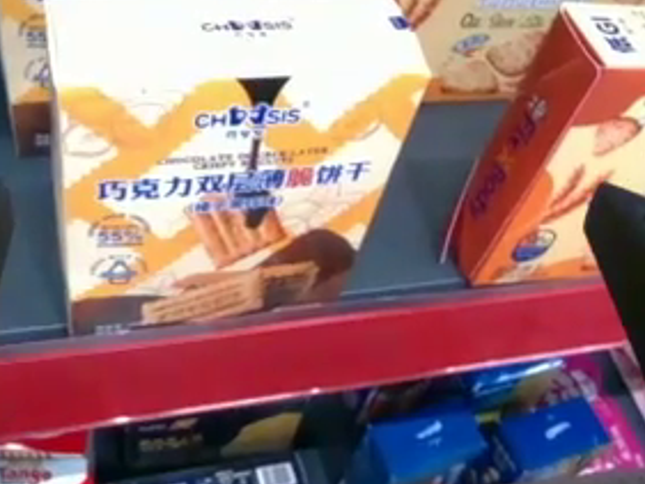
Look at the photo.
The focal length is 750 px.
Query: How far is the surface at (24,276) from me, looking through this camera? I need it in inches.
Result: 13 in, roughly.
Query: Which is closer: the surface at (446,326), the surface at (338,127)?
Result: Looks like the surface at (338,127).
Query: Which of the two, the surface at (166,258) or the surface at (177,397), is further from the camera?
Result: The surface at (177,397) is further.
